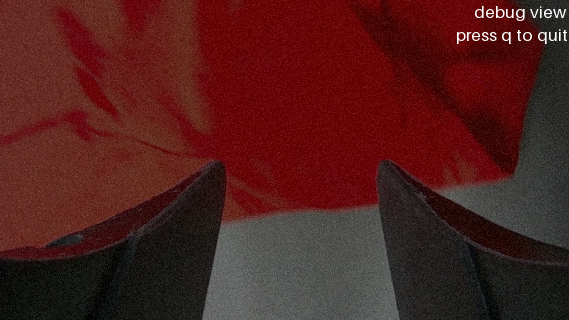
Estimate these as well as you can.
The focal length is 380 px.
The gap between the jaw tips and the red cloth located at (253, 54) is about 8.6 centimetres.
